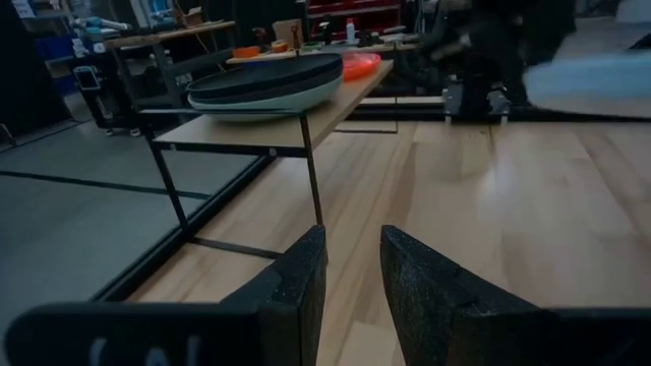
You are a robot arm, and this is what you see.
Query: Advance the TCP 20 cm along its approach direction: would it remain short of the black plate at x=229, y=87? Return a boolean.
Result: True
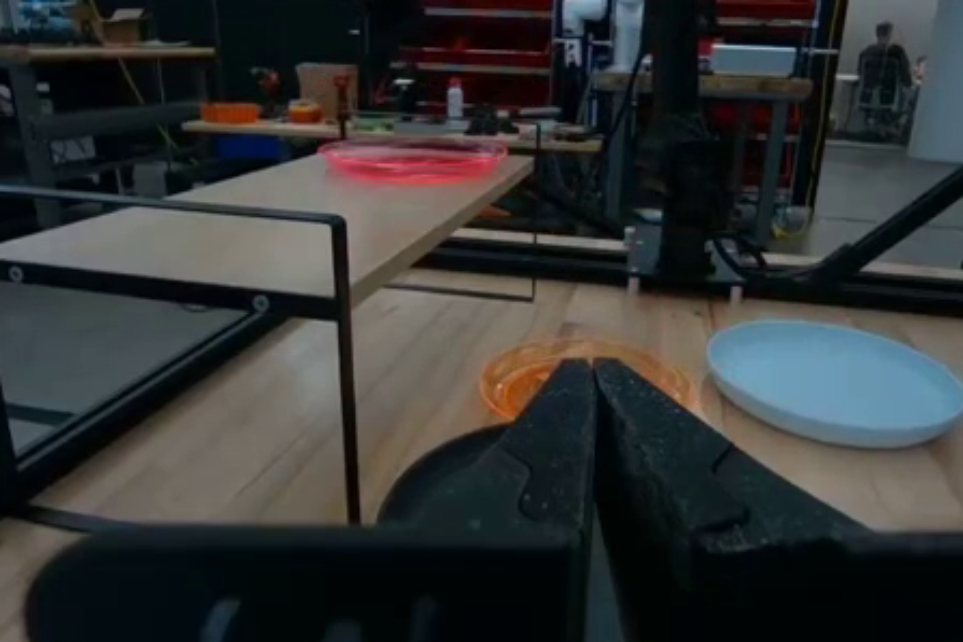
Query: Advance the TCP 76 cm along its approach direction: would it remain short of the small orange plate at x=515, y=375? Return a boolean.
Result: False
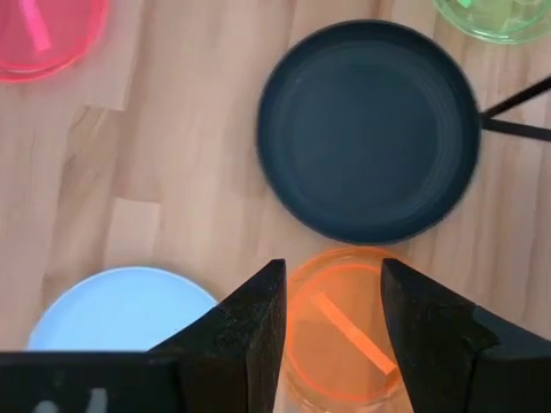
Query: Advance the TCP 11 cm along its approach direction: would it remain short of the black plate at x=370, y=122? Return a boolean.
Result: True
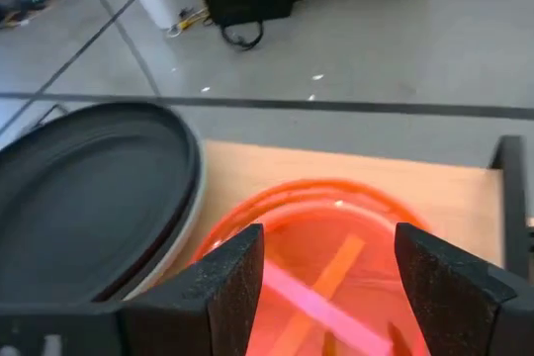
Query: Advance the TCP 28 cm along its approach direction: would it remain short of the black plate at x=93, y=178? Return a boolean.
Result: False
